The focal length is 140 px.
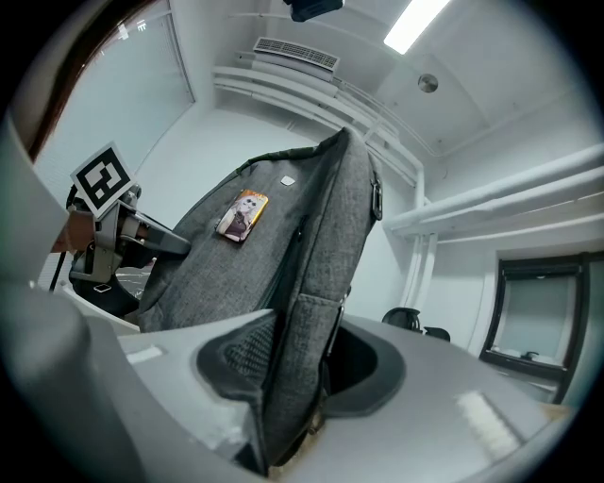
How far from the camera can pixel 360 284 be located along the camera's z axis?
1523mm

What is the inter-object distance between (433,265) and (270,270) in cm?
180.3

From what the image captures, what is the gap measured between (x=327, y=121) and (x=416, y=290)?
2.110 metres

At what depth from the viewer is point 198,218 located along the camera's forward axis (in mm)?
178

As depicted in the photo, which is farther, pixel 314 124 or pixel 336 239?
pixel 314 124

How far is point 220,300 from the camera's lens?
0.124 meters

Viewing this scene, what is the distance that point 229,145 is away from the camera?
4.345 feet

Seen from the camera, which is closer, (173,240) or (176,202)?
(173,240)

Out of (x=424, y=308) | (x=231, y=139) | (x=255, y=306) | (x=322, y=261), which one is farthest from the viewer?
(x=231, y=139)

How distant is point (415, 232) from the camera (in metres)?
1.399

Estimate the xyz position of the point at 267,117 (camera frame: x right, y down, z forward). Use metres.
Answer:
(-0.446, -1.557, 1.460)

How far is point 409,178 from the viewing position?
1.573 m

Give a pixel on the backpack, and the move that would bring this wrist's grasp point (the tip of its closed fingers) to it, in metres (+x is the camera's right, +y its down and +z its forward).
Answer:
[275,237], offset (-0.022, -0.055, 0.040)

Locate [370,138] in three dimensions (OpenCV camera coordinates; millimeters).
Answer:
(785, -1174, 1353)

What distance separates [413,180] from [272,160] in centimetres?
215.2

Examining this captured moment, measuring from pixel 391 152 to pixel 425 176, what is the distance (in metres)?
0.653

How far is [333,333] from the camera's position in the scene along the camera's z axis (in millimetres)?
77

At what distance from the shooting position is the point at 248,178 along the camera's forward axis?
0.732 ft

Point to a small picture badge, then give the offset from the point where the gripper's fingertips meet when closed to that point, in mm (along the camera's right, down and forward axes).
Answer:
[243,216], offset (-62, -80, 50)
